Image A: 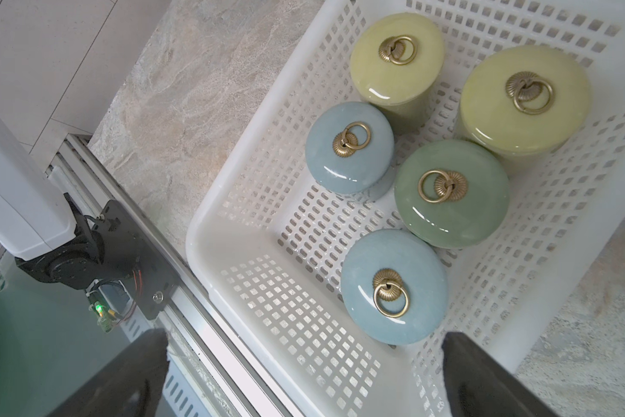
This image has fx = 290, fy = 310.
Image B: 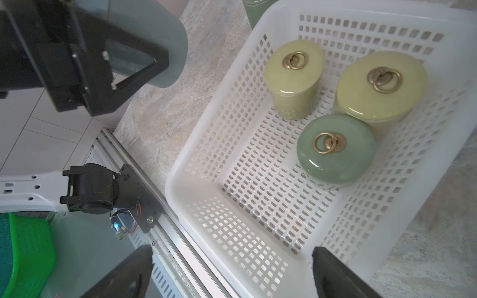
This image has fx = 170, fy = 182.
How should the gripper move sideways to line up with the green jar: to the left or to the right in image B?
right

